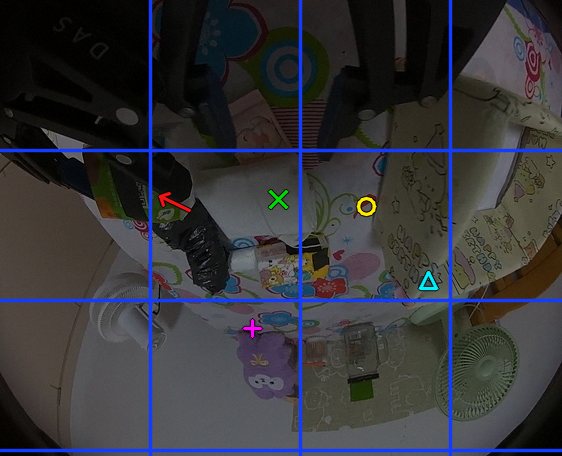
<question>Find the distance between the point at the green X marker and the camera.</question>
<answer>148 millimeters.</answer>
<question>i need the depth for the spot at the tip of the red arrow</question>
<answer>104 millimeters.</answer>
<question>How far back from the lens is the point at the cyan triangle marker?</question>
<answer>101 millimeters.</answer>
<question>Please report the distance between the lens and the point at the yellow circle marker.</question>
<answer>190 millimeters.</answer>
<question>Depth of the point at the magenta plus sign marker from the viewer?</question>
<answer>434 millimeters.</answer>
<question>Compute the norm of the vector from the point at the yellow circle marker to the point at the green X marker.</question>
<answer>93 millimeters.</answer>
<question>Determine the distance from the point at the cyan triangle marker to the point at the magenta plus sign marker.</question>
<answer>428 millimeters.</answer>
